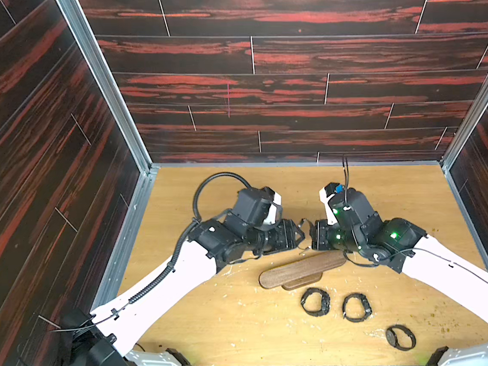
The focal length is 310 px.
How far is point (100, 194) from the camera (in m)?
0.96
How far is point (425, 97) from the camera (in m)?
1.02
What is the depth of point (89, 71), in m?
0.92
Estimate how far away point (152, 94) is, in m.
1.01
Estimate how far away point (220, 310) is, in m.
0.89
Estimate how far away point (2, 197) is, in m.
0.63
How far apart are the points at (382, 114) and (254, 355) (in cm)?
84.1
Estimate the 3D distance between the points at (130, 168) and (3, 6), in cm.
61.5
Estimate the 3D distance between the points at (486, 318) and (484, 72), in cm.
79.5
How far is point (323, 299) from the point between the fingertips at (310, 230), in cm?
21.3
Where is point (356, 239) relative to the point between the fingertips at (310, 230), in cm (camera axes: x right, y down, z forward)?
6.3, -0.7, -20.5
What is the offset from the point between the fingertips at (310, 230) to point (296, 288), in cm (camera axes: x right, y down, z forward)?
-3.0, 18.2, 13.5
